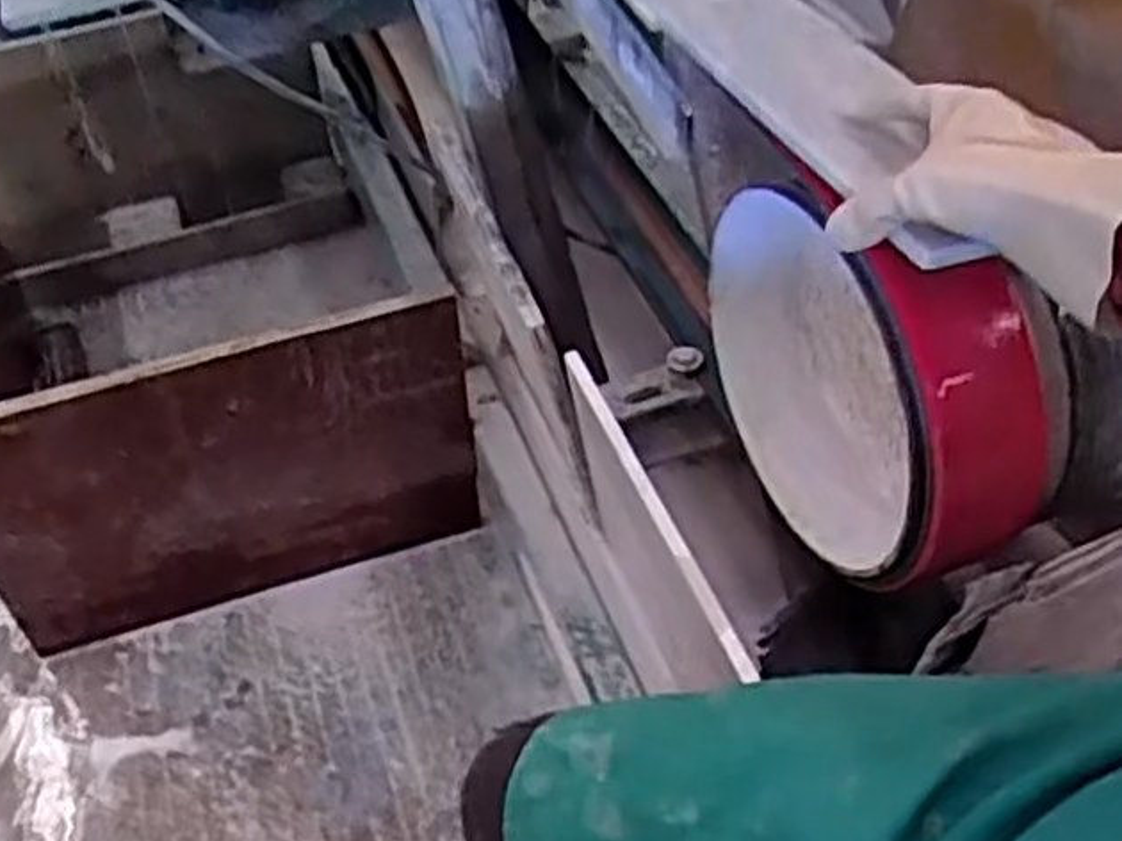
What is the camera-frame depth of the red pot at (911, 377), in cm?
76.2
